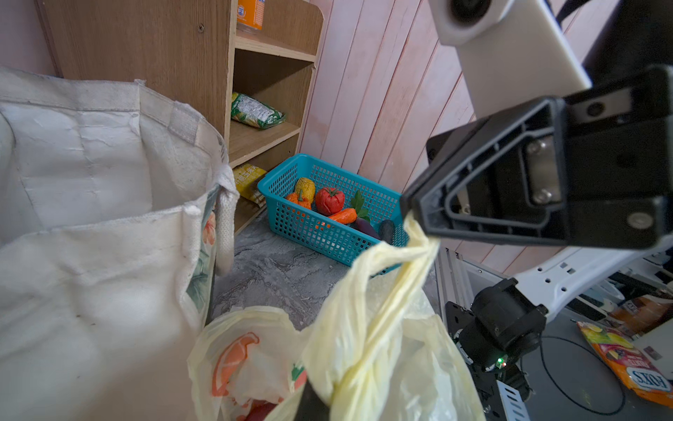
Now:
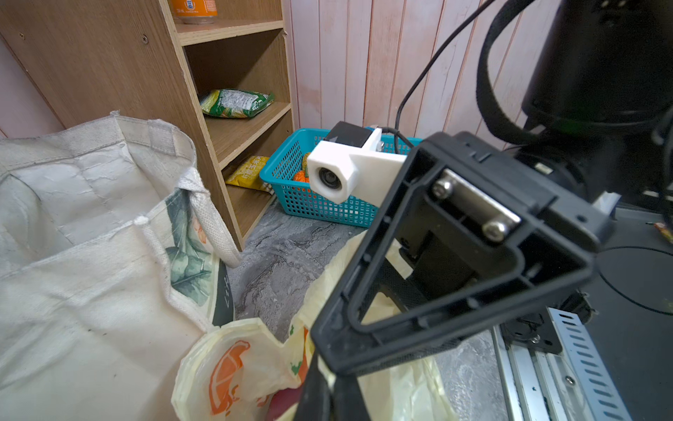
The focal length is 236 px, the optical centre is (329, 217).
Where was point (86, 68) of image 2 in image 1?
[120, 28]
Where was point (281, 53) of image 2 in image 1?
[305, 82]
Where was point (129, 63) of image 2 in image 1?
[172, 42]
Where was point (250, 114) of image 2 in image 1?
[263, 126]
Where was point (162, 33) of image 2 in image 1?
[221, 29]
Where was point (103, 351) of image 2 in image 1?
[80, 344]
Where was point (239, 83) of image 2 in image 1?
[255, 93]
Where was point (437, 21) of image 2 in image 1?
[442, 107]
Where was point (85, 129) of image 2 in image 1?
[103, 87]
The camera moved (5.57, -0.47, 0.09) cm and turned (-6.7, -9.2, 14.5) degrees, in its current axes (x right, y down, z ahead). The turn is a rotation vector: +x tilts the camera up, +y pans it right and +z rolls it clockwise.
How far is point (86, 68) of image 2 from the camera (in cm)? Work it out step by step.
In image 1: (120, 28)
Lens distortion: small, but non-square pixels can throw off triangulation
Depth by eye ≈ 30.2 cm
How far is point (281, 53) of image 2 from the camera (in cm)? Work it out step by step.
In image 1: (305, 82)
Lens distortion: small, but non-square pixels can throw off triangulation
Depth by eye ≈ 51.5 cm
